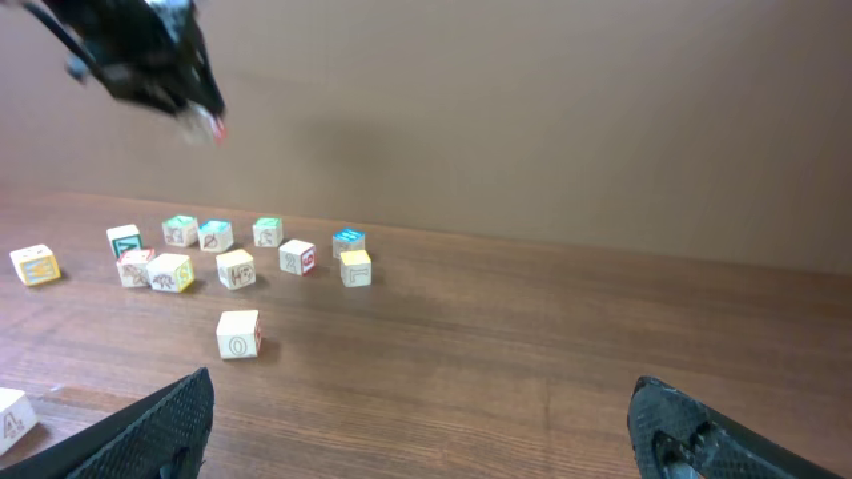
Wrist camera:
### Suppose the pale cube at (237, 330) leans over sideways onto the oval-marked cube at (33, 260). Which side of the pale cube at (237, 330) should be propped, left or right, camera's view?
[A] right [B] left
B

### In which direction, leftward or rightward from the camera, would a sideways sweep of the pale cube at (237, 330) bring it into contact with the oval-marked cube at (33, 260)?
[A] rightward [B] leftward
B

